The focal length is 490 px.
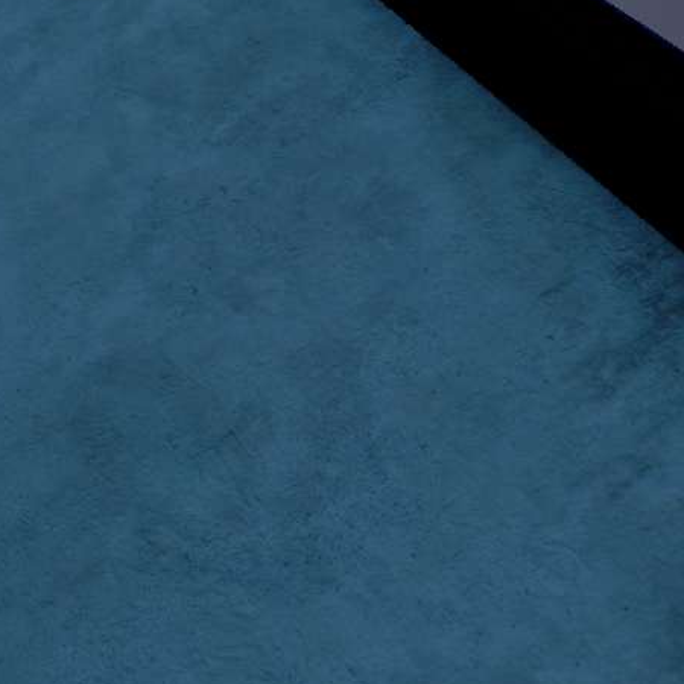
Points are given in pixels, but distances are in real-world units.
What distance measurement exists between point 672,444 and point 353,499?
0.54 metres

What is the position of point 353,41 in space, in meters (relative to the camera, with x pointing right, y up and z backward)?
(0.02, 0.75, -1.26)

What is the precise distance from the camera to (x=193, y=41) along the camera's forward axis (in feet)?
4.28

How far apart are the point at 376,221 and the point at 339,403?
1.34 feet

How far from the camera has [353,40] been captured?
126 cm

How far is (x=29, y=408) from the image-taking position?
0.94 meters

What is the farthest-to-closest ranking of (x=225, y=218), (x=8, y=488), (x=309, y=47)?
(x=309, y=47), (x=225, y=218), (x=8, y=488)

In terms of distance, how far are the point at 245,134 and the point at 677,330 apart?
988 mm

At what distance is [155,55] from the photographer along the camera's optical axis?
4.25 feet

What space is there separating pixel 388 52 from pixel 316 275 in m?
0.63

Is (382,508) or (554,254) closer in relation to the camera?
(382,508)

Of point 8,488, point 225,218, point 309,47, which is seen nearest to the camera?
point 8,488

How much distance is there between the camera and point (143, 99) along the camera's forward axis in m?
1.24

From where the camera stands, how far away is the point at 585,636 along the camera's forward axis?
76cm

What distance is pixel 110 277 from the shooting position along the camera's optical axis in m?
1.05

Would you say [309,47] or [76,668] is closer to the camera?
[76,668]

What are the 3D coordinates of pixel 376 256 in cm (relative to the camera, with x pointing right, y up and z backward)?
(6, 18, -103)

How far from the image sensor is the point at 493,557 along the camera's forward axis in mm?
809

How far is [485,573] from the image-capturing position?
2.63 feet

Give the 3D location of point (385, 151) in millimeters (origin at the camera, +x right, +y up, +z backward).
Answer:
(90, 425, -1129)

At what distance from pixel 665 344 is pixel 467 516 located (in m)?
0.47

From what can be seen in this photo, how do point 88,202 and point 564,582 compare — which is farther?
point 88,202

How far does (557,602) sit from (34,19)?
1932 millimetres
